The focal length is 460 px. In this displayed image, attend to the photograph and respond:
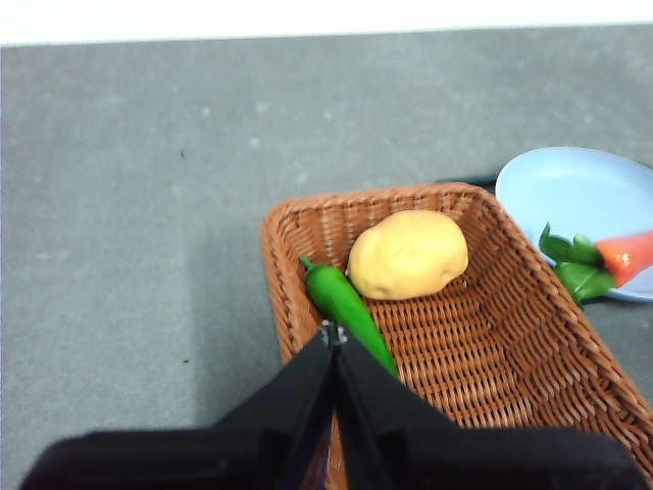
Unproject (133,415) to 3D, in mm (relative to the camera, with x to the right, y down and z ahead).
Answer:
(-133, 113, 309)

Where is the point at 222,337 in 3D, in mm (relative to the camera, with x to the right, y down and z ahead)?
(-85, 70, 353)

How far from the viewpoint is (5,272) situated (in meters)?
0.380

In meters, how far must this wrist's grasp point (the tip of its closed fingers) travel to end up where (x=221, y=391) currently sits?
0.220

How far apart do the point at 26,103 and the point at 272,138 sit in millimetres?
297

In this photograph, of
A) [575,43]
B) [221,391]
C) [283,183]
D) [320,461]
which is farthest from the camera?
[575,43]

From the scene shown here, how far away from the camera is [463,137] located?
22.36 inches

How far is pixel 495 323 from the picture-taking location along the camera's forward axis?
358 mm

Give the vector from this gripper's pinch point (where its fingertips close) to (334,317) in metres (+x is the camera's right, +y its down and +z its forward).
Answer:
(0.000, 0.024, 0.195)

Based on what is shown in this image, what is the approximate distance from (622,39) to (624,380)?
770mm

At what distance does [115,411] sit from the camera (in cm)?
30.9

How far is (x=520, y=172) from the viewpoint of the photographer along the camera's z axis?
495 millimetres

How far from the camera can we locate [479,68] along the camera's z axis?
69.6cm

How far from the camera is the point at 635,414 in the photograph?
10.58 inches

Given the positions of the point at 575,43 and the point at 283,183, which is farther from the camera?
the point at 575,43

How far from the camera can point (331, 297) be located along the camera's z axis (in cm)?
33.3

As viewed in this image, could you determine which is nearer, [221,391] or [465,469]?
[465,469]

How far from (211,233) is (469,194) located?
232 mm

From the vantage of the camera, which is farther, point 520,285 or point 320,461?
point 520,285

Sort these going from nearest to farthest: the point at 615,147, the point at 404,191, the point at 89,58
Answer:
the point at 404,191 → the point at 615,147 → the point at 89,58

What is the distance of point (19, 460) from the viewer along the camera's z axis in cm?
28.4

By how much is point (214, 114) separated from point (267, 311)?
0.975 feet

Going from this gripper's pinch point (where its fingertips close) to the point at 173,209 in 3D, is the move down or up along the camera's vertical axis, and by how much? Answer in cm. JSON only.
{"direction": "up", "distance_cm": 6.1}

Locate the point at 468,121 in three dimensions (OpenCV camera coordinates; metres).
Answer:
(0.171, -0.158, 0.591)

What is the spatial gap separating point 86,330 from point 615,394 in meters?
0.362

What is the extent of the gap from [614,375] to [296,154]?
366mm

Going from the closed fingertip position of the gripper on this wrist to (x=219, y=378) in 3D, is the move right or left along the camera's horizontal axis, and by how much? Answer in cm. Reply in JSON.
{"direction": "left", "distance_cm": 8.1}
